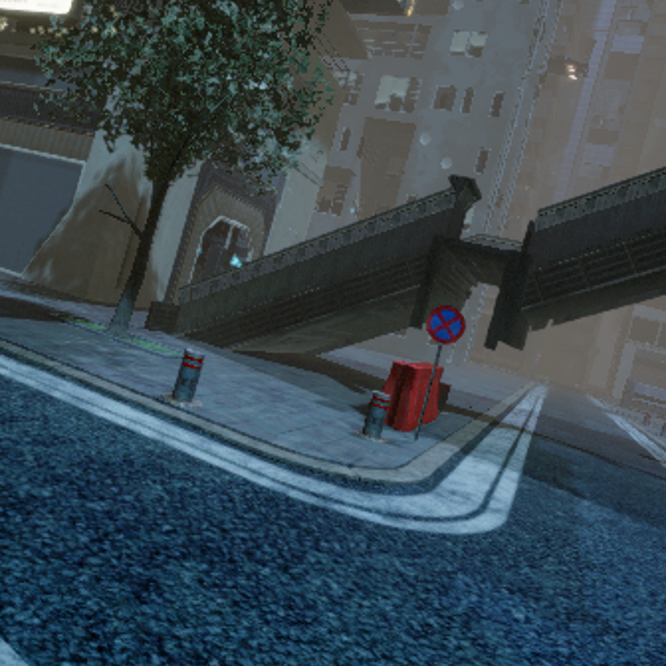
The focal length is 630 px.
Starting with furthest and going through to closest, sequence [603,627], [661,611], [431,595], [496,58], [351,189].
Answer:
[351,189] → [496,58] → [661,611] → [603,627] → [431,595]

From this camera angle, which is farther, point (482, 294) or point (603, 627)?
point (482, 294)

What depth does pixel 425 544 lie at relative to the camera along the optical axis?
4.89 meters

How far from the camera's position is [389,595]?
12.5ft

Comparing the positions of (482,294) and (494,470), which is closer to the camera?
(494,470)

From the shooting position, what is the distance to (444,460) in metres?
8.18

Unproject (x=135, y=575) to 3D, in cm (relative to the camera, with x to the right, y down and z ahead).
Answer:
(-96, 116, 311)

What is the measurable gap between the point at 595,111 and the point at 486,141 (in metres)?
42.4

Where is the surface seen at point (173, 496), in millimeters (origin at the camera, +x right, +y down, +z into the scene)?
(-1073, 1070, 4259)

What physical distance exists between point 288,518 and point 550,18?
133ft

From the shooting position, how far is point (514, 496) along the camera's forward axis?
743cm

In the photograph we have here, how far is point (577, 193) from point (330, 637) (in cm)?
7145

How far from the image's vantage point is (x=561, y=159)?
216ft

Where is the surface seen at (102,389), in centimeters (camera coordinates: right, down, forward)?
(-246, 58, 661)

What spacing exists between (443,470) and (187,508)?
4287 mm

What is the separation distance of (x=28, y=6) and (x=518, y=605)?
56.9 feet

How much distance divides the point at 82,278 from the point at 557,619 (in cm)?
1331

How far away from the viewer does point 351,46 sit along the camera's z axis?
25.0 m

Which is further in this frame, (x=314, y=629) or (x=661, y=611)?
(x=661, y=611)

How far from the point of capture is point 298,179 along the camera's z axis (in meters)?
23.8

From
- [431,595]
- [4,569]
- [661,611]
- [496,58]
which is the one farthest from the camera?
[496,58]

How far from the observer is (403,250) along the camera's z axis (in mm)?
11825

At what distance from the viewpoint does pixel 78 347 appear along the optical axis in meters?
8.27
